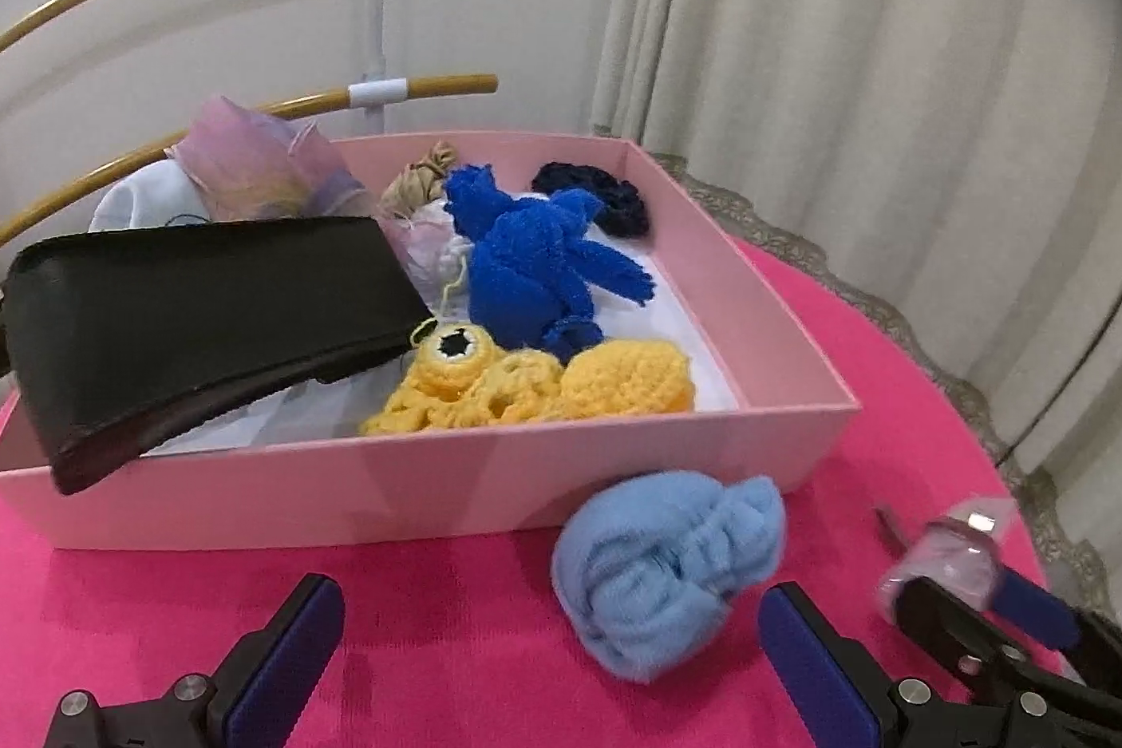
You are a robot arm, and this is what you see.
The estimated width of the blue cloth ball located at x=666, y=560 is 6 centimeters.
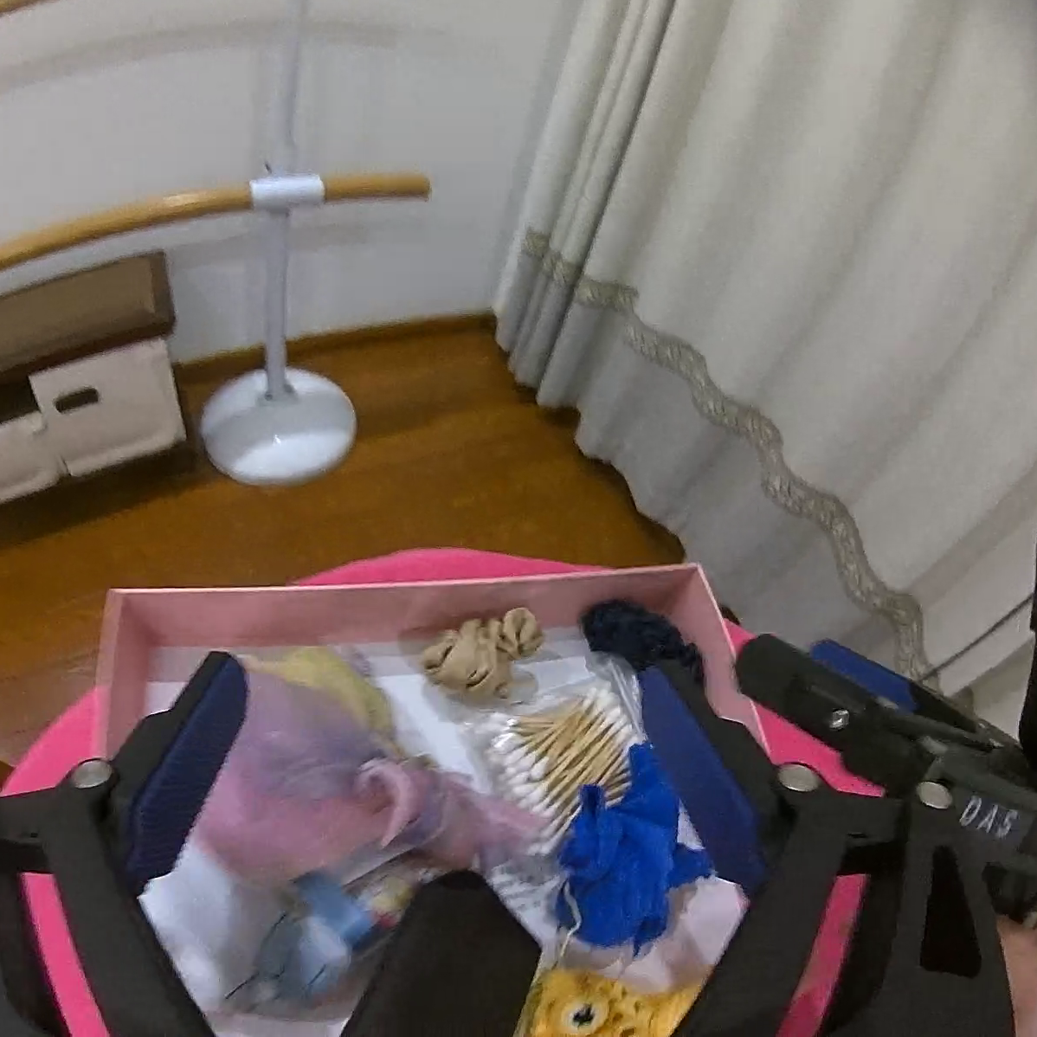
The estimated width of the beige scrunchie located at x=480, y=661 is 5 centimeters.
